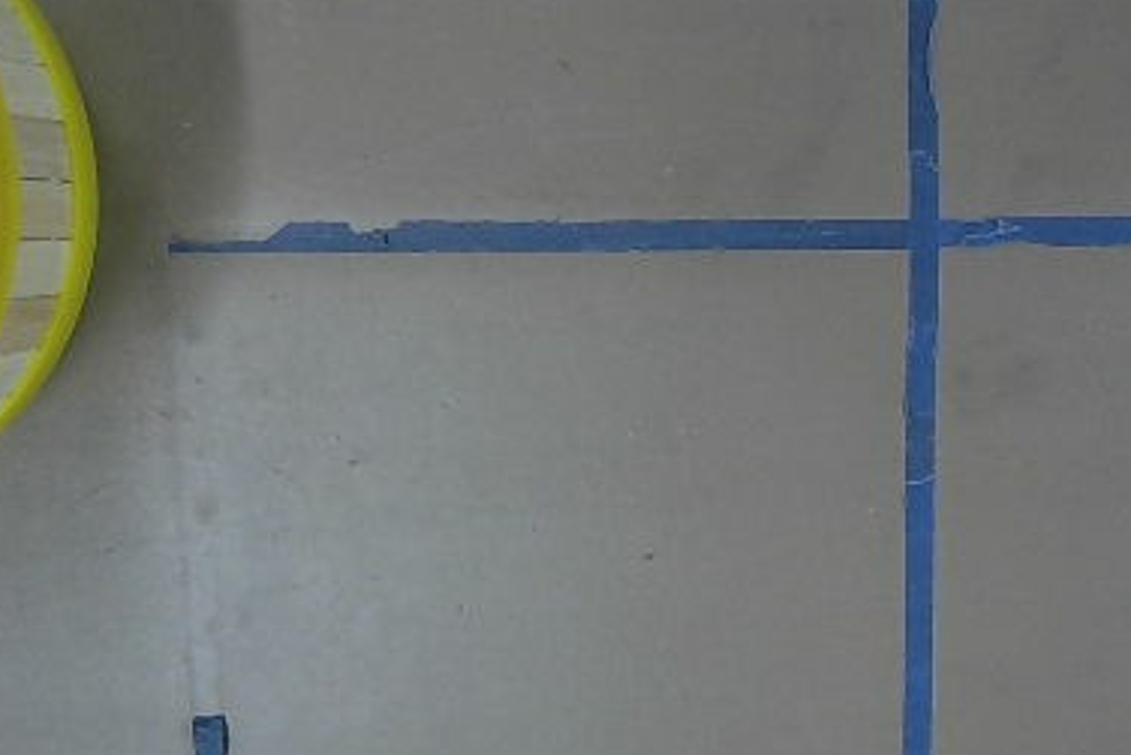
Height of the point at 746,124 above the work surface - 0.0 cm
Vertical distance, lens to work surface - 46.9 cm
